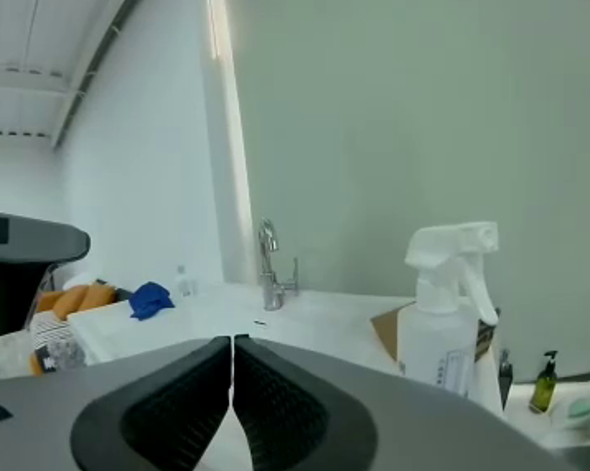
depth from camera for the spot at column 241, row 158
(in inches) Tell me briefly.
Maybe 39.2 in.
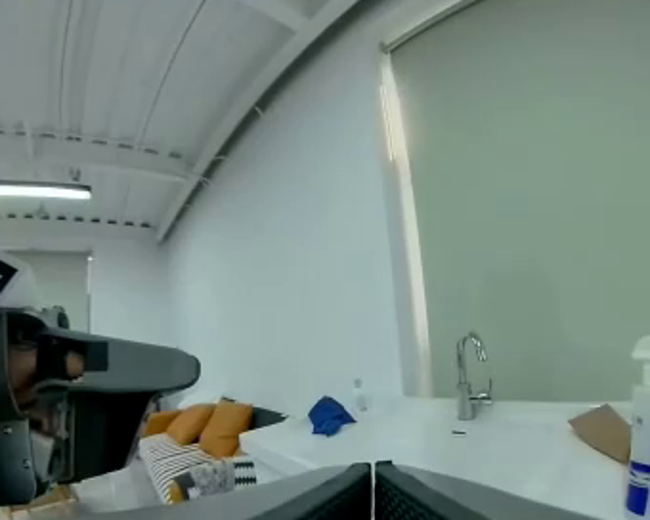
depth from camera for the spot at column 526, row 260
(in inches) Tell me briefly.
Maybe 32.4 in.
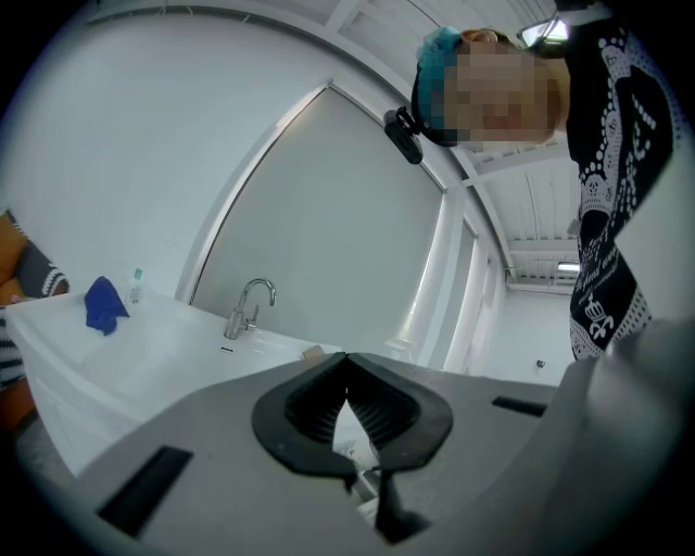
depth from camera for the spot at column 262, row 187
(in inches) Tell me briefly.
Maybe 29.8 in.
